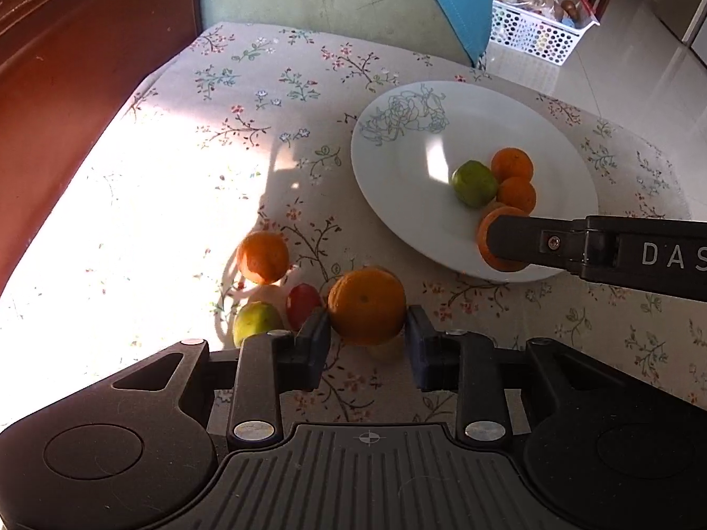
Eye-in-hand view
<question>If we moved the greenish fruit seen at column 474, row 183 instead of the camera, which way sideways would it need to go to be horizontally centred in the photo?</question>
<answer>left</answer>
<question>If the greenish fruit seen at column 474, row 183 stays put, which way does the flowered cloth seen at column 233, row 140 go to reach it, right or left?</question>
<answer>right</answer>
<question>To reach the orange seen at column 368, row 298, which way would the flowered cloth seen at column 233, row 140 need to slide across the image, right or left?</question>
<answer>right</answer>
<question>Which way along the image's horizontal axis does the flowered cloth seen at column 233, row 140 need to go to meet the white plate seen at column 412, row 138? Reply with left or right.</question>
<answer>right</answer>
